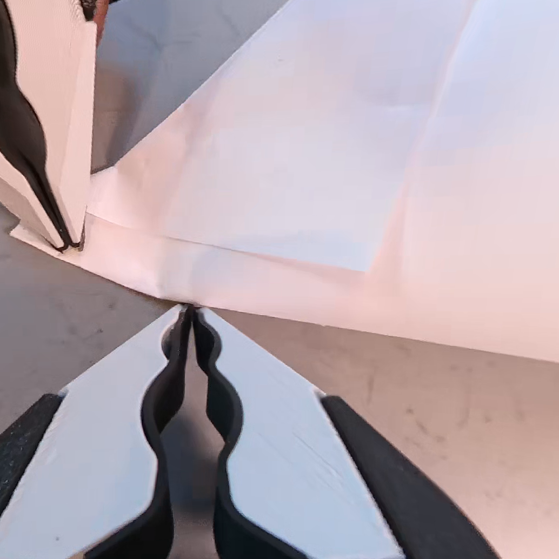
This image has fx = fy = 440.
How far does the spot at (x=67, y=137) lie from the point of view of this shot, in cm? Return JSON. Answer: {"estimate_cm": 13}
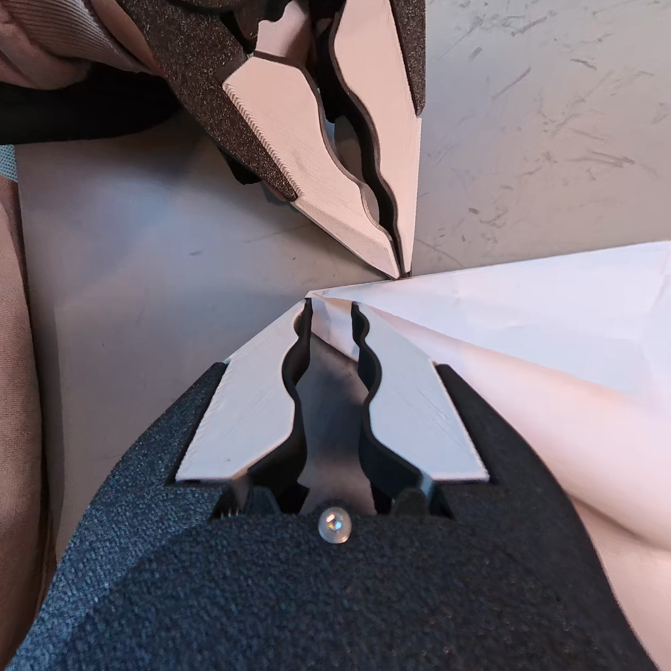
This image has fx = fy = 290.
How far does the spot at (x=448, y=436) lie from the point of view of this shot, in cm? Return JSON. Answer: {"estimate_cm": 7}
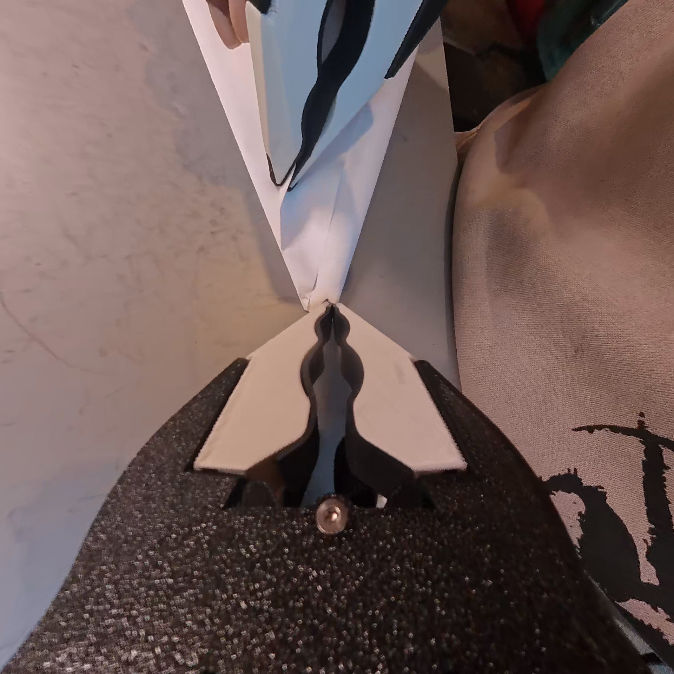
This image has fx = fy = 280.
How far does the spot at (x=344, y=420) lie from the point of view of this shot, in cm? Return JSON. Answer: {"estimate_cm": 15}
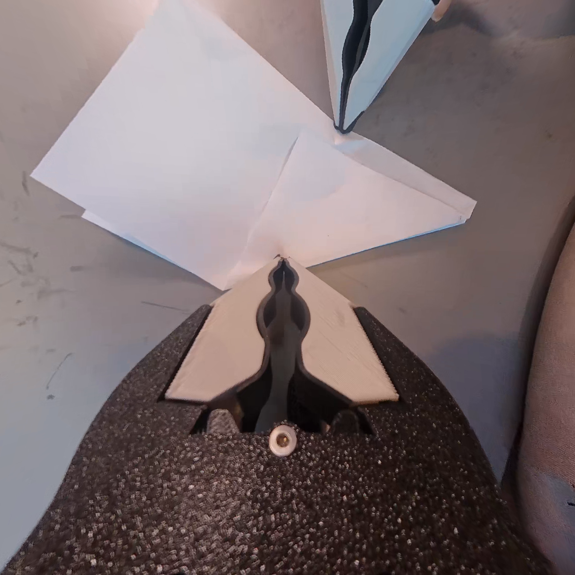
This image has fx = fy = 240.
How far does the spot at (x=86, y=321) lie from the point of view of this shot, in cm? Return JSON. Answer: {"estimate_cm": 14}
